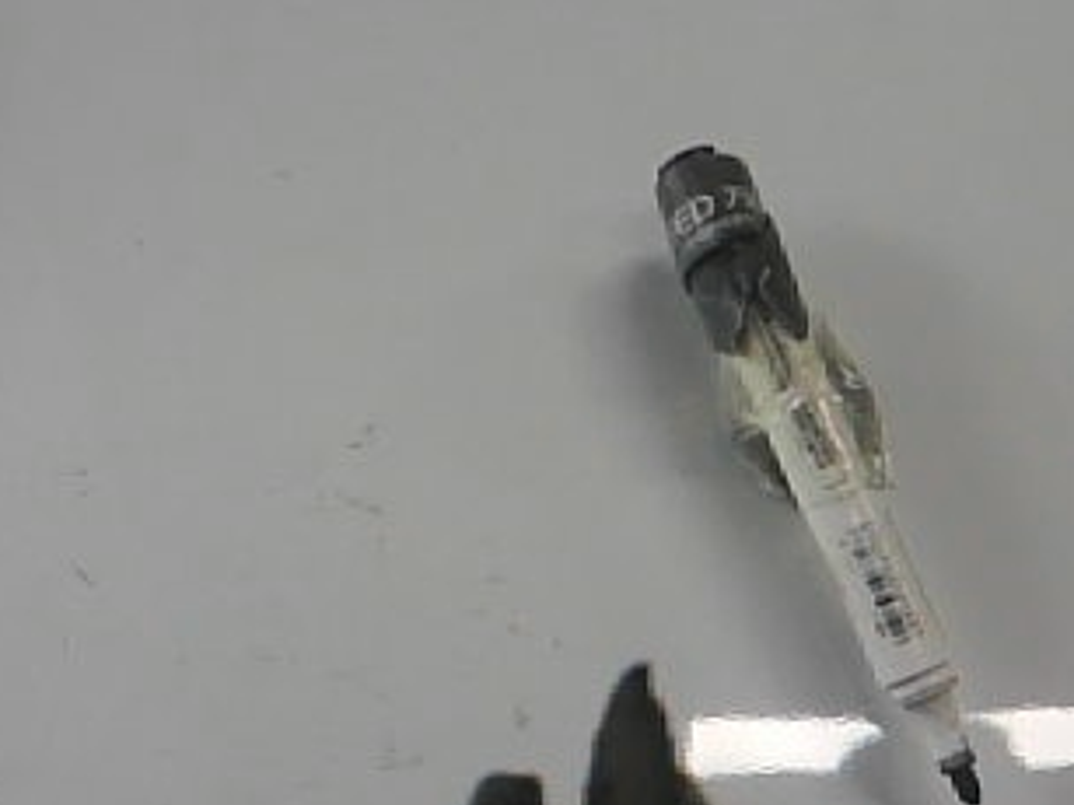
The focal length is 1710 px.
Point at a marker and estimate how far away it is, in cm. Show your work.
Location: (820, 456)
Opposite edges: (663, 161), (961, 692)
Apparent size = sqrt((961 - 663)^2 + (692 - 161)^2) = 609 px
True size ≈ 11.9 cm
Distance = focal length * true size / apparent size = 1710 * 11.9 / 609 = 33.4 cm
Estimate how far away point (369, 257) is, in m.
0.362
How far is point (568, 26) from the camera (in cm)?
37.2
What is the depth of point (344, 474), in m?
0.351
